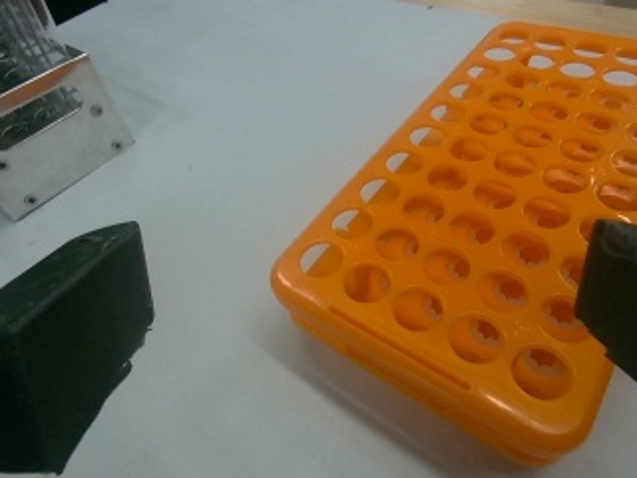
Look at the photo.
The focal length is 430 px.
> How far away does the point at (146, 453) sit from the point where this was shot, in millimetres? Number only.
189
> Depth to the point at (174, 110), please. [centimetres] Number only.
36.6
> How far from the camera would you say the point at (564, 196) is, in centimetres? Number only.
18.0
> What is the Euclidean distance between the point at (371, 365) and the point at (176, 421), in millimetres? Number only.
93
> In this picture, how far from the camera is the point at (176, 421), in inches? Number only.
7.7
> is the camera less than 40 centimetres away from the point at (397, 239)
yes
